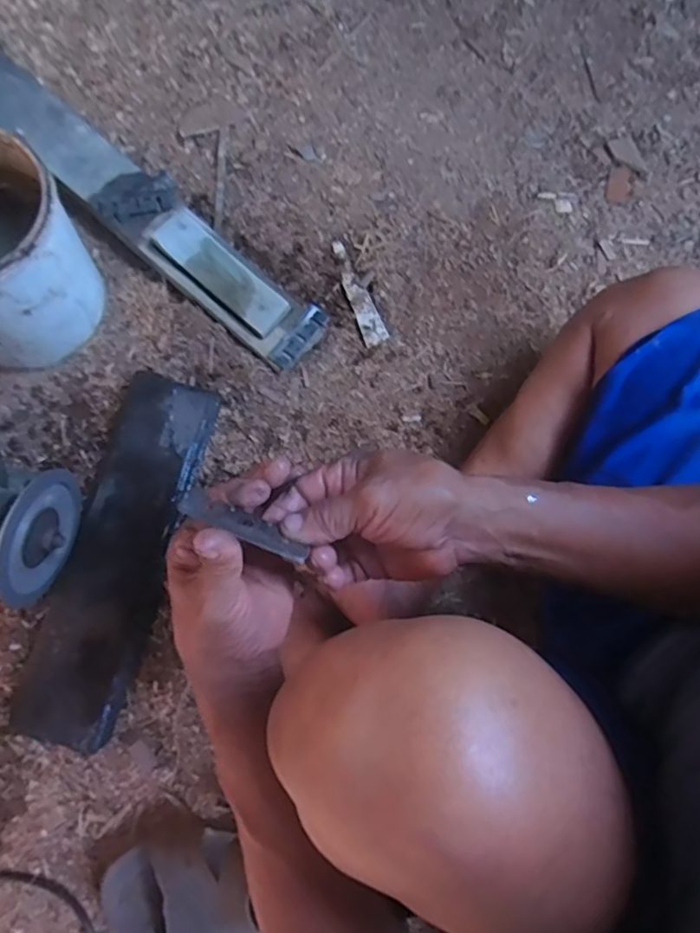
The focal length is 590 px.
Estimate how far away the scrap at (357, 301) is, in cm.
73.1
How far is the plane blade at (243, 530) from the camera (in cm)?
36.4
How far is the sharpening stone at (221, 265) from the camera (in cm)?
68.9
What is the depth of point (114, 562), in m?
0.605
